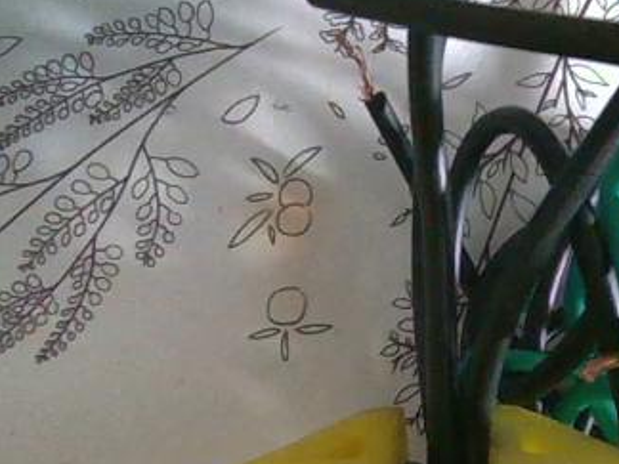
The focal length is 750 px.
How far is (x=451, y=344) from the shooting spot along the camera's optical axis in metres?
0.078

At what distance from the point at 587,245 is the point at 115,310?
0.066m

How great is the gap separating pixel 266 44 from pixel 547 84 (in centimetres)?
4.6

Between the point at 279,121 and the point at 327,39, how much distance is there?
0.016m

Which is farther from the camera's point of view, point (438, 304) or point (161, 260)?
point (161, 260)

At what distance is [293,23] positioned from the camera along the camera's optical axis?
0.118 meters

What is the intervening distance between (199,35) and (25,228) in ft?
0.124

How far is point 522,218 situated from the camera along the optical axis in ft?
0.372

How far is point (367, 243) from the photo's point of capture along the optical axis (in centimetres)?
11.2

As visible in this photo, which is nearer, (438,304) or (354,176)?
(438,304)

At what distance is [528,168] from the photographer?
4.53 inches

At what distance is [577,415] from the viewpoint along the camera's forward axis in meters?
0.090

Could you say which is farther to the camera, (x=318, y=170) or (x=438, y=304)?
(x=318, y=170)

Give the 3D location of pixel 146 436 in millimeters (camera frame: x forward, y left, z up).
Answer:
(107, 21, -27)

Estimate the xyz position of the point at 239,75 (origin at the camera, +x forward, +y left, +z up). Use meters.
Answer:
(0.117, 0.010, 0.024)

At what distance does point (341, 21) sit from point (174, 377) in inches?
2.33

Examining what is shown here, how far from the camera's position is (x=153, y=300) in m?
0.110

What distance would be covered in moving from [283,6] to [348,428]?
67mm

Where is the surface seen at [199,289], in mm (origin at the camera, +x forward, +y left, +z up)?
(111, 15, -8)

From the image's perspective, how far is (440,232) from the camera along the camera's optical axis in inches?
3.06

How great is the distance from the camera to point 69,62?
4.58 inches
